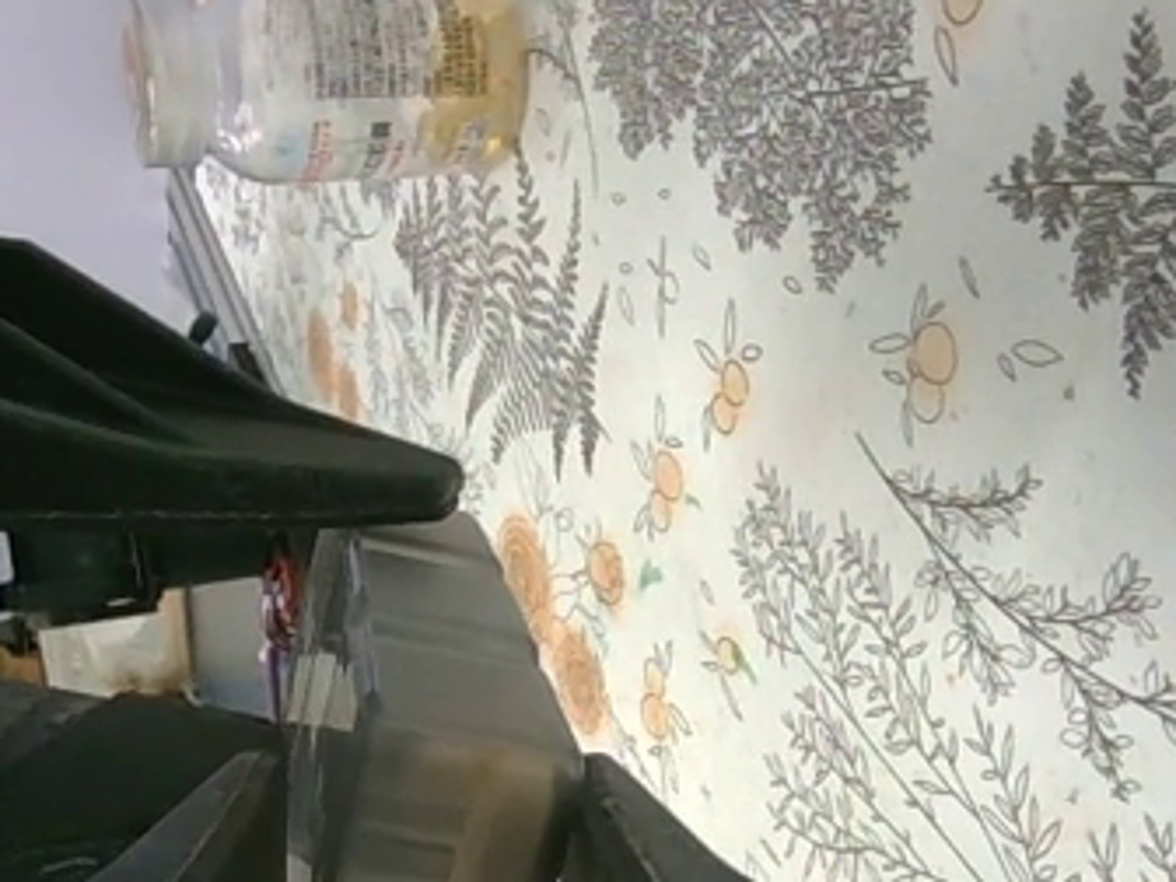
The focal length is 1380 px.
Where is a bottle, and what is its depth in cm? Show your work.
Location: (313, 78)
Opposite edges: (131, 78), (526, 78)
Apparent span = 526 - 131 = 395 px
Physical span ~ 9.8 cm
Distance from the camera = focal length * physical span / apparent span = 1380 * 9.8 / 395 = 34.2 cm
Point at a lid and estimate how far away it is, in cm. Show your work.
Location: (162, 54)
Opposite edges: (156, 1), (183, 167)
Apparent span = sqrt((183 - 156)**2 + (167 - 1)**2) = 168 px
Physical span ~ 3.8 cm
Distance from the camera = focal length * physical span / apparent span = 1380 * 3.8 / 168 = 31.2 cm
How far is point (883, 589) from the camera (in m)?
0.24
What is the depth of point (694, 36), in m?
0.27
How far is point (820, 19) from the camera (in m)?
0.23
